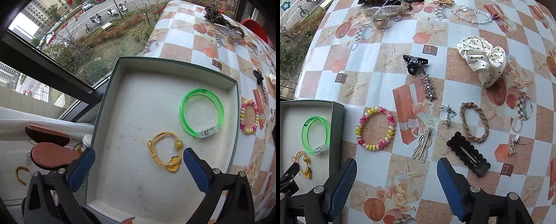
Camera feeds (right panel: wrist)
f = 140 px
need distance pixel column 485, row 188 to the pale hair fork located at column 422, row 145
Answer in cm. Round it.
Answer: 13 cm
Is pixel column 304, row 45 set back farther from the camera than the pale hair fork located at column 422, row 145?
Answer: yes
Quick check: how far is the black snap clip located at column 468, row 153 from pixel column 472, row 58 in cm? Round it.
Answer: 14 cm
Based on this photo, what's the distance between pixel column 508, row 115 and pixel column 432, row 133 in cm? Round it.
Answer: 14 cm
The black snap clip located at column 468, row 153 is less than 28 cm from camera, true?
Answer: yes
